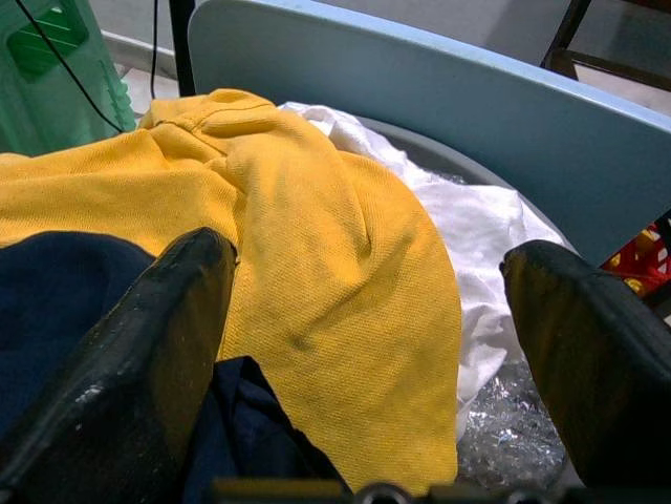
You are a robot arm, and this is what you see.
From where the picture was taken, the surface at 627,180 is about 26.0 cm away.
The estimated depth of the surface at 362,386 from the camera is 15.2 cm.
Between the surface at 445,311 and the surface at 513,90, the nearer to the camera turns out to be the surface at 445,311.
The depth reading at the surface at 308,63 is 26.3 cm.
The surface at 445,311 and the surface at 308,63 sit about 18.2 cm from each other.
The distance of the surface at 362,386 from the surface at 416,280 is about 4.5 cm.
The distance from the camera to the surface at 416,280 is 16.3 cm.
